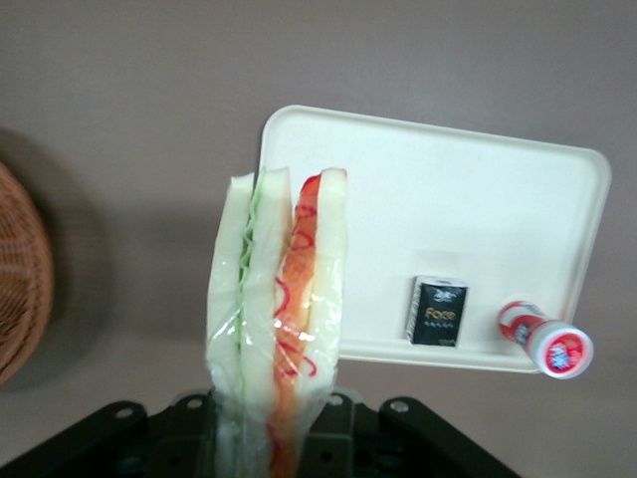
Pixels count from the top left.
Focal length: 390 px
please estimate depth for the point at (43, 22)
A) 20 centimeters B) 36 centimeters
B
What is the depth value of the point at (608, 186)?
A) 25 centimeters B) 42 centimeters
B
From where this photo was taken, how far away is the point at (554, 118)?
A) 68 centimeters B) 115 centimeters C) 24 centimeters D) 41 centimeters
D
